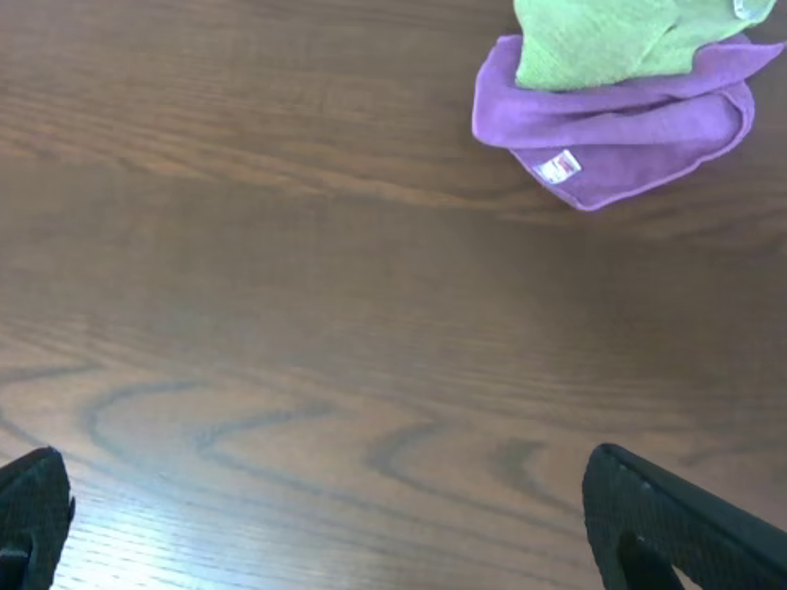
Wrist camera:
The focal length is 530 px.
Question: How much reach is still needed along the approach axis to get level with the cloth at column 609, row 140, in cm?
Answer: The cloth at column 609, row 140: 37.5cm.

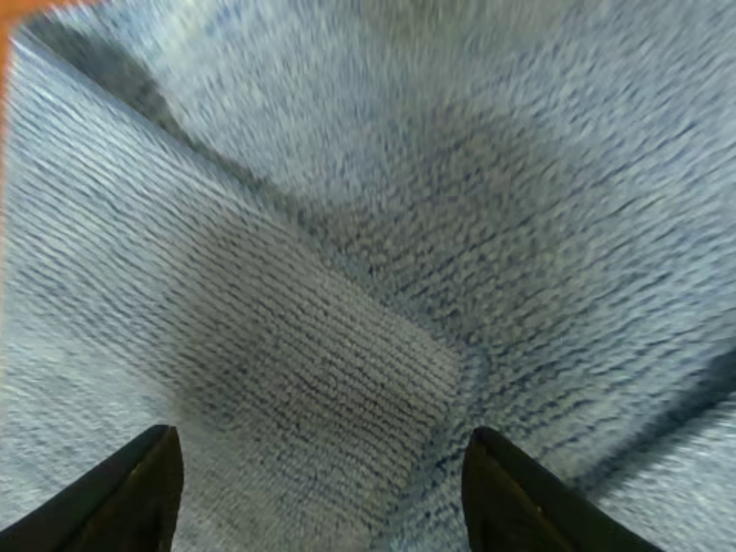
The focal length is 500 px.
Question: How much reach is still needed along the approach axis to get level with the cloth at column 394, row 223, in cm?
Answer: The cloth at column 394, row 223: 3.4cm.

